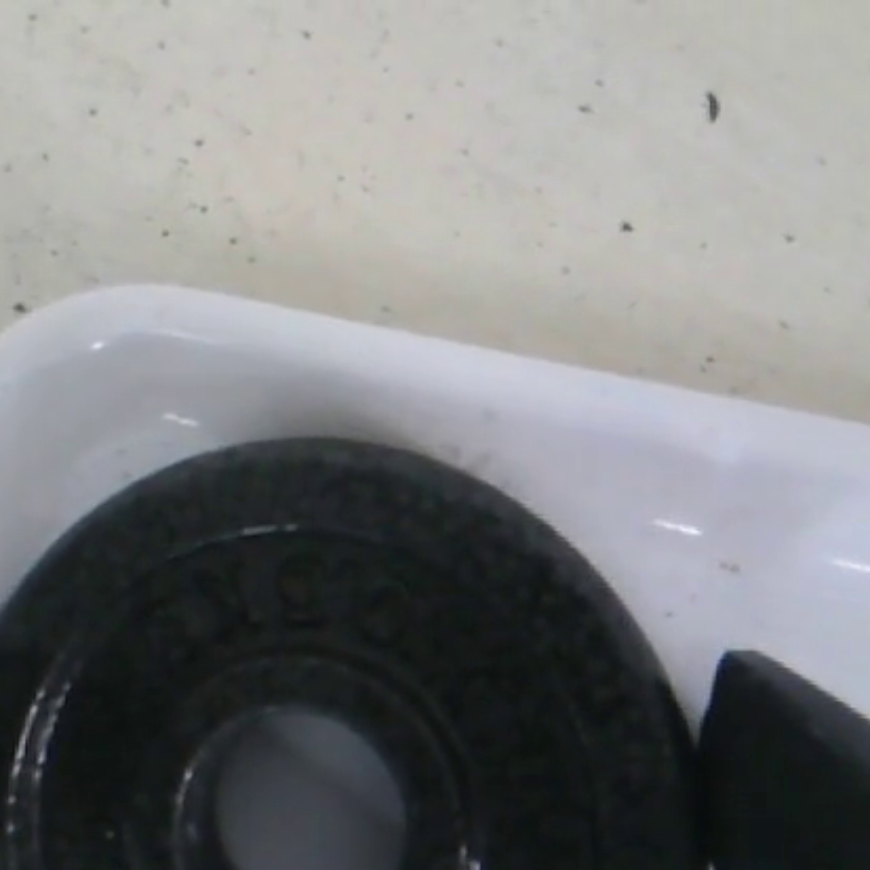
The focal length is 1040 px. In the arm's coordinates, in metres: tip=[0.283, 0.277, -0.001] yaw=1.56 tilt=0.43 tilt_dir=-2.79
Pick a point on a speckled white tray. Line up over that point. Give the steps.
Speckled white tray: at (839, 548)
Going straight down, the gripper lands at: (355, 753)
Offset right in the picture ≈ 0.055 m
Offset up in the picture ≈ 0.025 m
Picture right, in the arm's axes = (cos(yaw), sin(yaw)) = (cos(1.56), sin(1.56)) = (0.011, 1.000)
Picture up, in the arm's axes = (-sin(yaw), cos(yaw)) = (-1.000, 0.011)
Move = offset right × picture right + offset up × picture up = 0.055 × (0.011, 1.000) + 0.025 × (-1.000, 0.011) = (-0.024, 0.055) m
New position = tip + move = (0.283, 0.277) + (-0.024, 0.055) = (0.259, 0.332) m
Length of the move = √((-0.024)² + 0.055²) = 0.060 m
Lined up before moving (within 0.02 m)? 0.060 ≥ 0.02, so no
